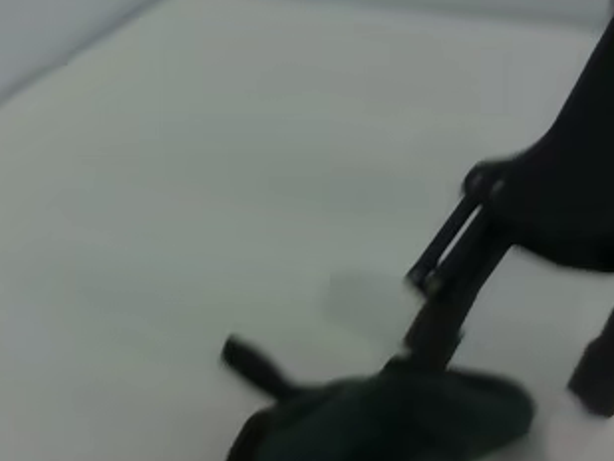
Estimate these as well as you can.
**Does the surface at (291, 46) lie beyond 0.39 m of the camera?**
Yes

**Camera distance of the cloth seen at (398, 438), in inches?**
18.1 in

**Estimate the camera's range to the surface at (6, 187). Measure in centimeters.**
67.8 cm

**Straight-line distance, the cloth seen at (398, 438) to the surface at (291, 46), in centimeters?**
48.6 cm

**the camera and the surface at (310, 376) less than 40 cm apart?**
No

